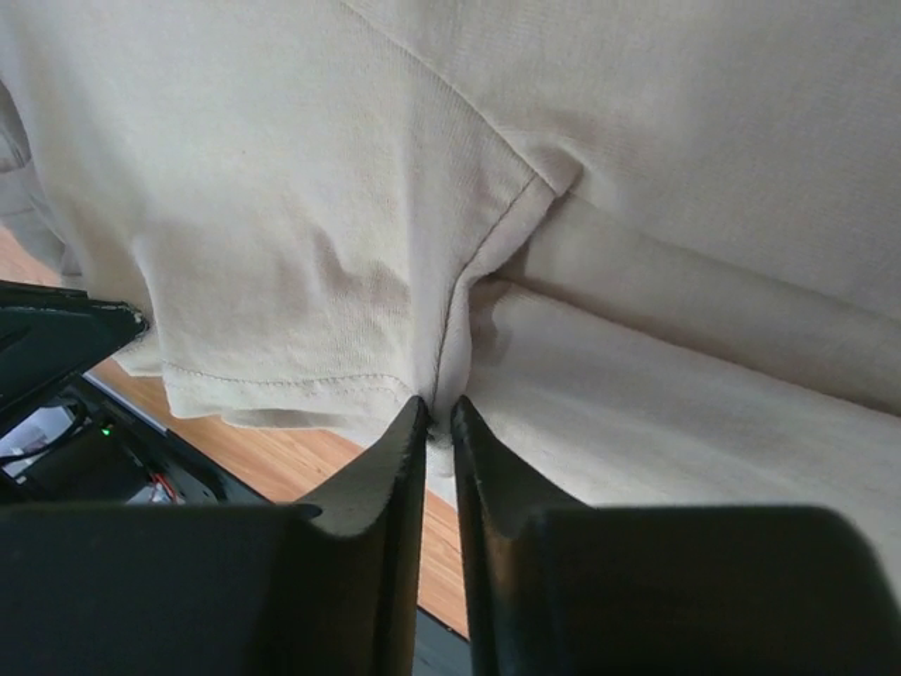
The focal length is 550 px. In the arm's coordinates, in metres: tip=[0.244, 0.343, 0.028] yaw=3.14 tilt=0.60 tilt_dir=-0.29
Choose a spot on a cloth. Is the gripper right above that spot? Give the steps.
Cloth: at (601, 218)
Going straight down, the gripper lands at: (453, 395)
Error right in the picture ≈ 0.030 m
Error up in the picture ≈ 0.062 m
Picture right, in the arm's axes = (cos(yaw), sin(yaw)) = (cos(3.14), sin(3.14)) = (-1.000, 0.002)
Picture up, in the arm's axes = (-sin(yaw), cos(yaw)) = (-0.002, -1.000)
Move = error right × picture right + error up × picture up = 0.030 × (-1.000, 0.002) + 0.062 × (-0.002, -1.000) = (-0.030, -0.062) m
New position = tip + move = (0.244, 0.343) + (-0.030, -0.062) = (0.214, 0.281) m
Distance to move = √((-0.030)² + (-0.062)²) = 0.069 m
Lined up (within 0.02 m)? 0.069 ≥ 0.02, so no
